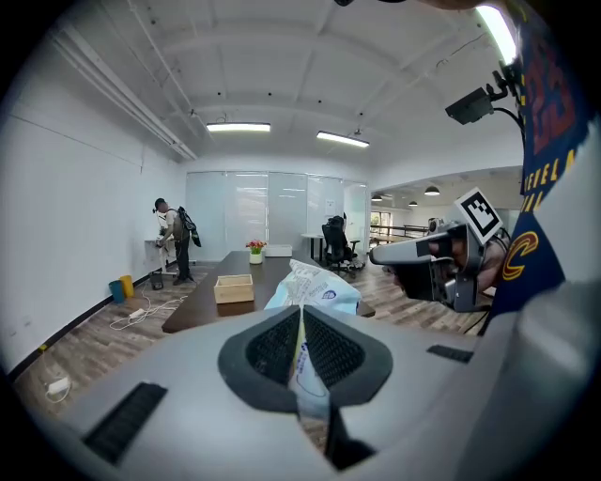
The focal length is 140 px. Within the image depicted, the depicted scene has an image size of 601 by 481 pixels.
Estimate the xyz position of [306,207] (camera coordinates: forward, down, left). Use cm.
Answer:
(364.6, -79.4, -17.8)

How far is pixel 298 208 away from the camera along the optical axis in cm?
359.4

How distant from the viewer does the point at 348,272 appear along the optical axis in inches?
103.09

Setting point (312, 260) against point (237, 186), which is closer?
point (312, 260)

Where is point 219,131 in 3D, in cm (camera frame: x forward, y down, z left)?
(262.2, -249.8, 190.2)

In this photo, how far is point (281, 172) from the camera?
3419mm

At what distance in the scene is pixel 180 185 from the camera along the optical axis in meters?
2.750

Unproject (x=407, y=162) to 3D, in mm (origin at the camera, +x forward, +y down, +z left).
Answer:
(2743, -1854, -2633)

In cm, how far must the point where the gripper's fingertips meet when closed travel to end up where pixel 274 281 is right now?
70.1

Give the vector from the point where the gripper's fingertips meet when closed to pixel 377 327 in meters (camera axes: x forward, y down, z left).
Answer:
(-0.041, -0.001, -0.037)

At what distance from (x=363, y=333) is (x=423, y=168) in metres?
3.872

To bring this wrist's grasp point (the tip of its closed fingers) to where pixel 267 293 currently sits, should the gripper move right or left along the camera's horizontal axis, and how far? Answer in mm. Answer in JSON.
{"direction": "left", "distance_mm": 160}

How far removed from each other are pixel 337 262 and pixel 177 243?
9.376 ft

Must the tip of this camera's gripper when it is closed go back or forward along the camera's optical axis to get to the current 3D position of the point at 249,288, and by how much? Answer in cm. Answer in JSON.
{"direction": "forward", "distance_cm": 44.6}

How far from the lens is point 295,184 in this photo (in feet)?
11.596

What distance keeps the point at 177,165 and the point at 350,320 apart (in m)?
4.298

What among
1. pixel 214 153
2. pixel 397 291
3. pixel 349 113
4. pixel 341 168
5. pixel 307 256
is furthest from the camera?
pixel 341 168

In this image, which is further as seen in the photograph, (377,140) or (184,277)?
(377,140)

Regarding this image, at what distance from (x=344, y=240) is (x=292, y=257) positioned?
5.172ft

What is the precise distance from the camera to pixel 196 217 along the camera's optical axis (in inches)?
117.40

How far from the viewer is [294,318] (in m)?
0.097

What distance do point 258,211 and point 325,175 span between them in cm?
207.1

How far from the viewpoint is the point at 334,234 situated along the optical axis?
2.525 meters

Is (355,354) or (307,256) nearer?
(355,354)

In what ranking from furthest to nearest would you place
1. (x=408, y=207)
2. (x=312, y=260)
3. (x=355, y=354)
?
(x=408, y=207)
(x=312, y=260)
(x=355, y=354)

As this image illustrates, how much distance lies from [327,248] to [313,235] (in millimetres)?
786

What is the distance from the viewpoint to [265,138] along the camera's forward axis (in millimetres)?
3191
